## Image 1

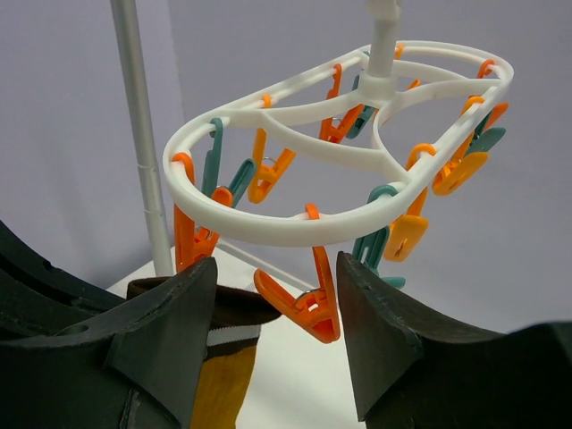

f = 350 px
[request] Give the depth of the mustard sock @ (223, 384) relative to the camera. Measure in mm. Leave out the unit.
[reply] 199
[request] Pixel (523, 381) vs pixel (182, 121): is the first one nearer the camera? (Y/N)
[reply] Y
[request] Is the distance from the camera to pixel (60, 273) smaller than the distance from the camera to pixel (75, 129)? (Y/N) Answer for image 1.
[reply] Y
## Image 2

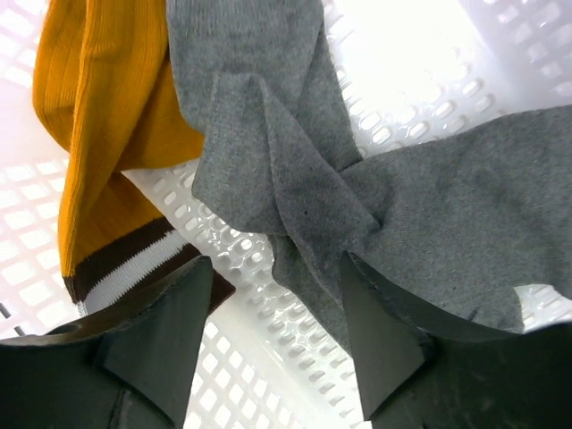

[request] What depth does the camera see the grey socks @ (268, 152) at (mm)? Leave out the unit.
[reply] 159
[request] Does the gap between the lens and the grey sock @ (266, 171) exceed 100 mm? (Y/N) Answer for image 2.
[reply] Y
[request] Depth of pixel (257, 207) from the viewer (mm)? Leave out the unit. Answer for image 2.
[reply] 165
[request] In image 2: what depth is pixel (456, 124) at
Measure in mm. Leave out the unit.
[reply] 173
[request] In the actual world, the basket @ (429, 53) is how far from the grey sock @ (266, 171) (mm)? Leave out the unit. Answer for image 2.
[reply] 99
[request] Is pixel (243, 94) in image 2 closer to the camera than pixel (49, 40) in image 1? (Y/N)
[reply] Y
